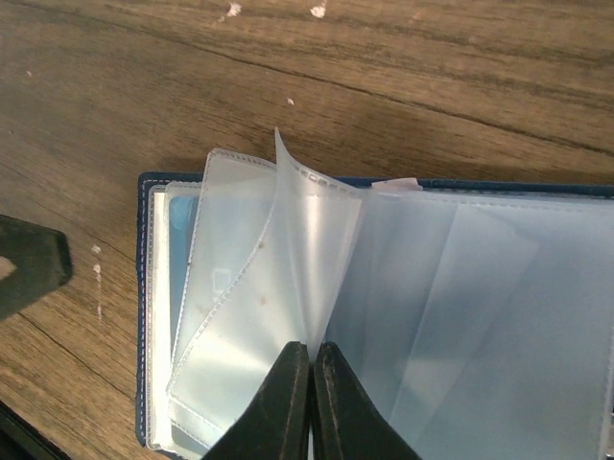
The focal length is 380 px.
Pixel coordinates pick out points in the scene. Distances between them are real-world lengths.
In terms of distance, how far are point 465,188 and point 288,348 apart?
0.063 meters

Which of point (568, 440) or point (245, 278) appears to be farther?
point (245, 278)

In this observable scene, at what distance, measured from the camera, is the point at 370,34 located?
0.380 feet

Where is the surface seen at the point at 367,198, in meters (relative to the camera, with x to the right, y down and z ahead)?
(0.016, -0.008, 0.096)

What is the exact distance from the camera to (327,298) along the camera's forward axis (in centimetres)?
8.9

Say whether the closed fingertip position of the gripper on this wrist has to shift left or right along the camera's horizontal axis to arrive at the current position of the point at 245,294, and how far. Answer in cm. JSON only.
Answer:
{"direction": "left", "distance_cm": 1.8}

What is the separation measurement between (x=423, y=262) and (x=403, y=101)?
0.051 meters

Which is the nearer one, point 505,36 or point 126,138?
point 505,36

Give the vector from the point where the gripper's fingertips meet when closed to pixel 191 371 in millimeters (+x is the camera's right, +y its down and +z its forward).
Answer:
(-37, 9, 20)

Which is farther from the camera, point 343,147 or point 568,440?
point 343,147

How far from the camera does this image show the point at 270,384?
0.225 feet

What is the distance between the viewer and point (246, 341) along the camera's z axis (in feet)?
0.340

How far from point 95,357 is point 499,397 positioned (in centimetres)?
15.2

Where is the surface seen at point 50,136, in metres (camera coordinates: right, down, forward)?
(-0.116, -0.043, 0.169)

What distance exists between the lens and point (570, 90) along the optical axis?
0.317 feet

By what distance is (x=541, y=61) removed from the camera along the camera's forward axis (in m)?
0.099

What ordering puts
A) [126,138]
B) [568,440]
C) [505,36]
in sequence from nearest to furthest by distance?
[568,440], [505,36], [126,138]

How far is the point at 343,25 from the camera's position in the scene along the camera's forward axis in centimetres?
11.9

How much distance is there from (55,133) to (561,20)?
7.63 inches

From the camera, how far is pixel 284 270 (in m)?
0.096

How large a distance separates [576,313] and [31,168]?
0.213 metres

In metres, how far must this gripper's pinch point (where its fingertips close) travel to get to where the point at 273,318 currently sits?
0.015

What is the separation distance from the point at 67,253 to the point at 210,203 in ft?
0.139

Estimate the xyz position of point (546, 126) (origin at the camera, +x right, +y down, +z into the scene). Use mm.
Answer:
(64, -27, 98)

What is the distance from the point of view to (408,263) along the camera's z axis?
9.2 centimetres

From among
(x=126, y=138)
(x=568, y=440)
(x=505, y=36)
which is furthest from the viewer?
(x=126, y=138)

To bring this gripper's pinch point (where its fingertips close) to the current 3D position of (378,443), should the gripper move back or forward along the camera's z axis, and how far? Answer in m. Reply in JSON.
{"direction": "back", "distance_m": 0.044}
